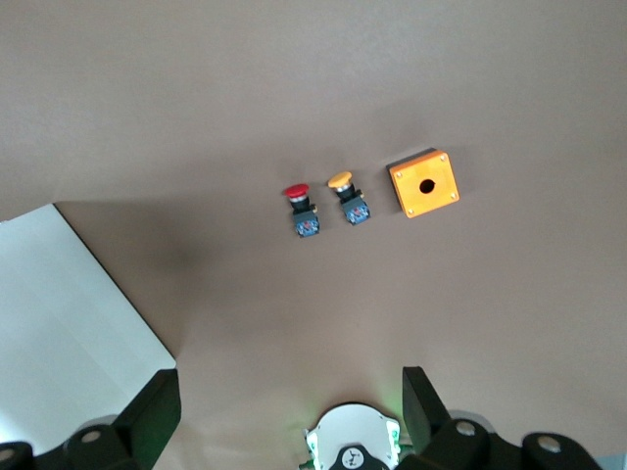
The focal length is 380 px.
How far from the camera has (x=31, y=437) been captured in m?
0.410

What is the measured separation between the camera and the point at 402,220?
0.608 metres

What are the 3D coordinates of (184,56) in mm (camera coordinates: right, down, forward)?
(-181, -249, 520)

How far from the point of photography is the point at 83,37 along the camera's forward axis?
51.1 centimetres

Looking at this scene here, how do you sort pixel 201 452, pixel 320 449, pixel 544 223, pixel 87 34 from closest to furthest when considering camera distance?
pixel 87 34 → pixel 544 223 → pixel 320 449 → pixel 201 452

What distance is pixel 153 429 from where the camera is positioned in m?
0.126

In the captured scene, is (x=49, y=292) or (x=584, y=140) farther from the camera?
(x=584, y=140)

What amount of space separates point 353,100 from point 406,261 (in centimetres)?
27.3

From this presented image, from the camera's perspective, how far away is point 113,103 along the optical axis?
1.776ft

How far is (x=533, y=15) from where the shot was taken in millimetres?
504

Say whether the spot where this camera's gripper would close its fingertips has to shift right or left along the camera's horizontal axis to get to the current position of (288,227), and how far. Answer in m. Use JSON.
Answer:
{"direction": "left", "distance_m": 0.033}

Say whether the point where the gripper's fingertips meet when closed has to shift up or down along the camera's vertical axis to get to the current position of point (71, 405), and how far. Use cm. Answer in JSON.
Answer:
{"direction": "down", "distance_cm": 15.0}

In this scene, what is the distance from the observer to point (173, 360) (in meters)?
0.694

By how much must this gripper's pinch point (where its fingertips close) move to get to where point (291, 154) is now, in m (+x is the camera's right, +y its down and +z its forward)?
(-0.026, -0.183, 0.406)

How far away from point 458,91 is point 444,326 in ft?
1.298

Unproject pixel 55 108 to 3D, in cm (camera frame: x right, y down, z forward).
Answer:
(-37.7, -18.6, 54.3)

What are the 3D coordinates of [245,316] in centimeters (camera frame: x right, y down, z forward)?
(-12.4, 14.2, 66.9)

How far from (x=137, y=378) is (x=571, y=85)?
77.9 cm

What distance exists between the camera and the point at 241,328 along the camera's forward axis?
2.223ft

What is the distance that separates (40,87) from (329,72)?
41.1 centimetres

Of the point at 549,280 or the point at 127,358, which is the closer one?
the point at 127,358

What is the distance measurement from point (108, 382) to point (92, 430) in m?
0.506

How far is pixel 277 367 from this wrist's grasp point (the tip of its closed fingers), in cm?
57.9

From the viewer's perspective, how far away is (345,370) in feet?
2.337

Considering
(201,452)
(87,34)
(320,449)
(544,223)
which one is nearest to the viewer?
(87,34)

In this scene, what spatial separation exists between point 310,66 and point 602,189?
49.0cm

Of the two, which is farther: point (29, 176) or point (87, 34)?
point (29, 176)
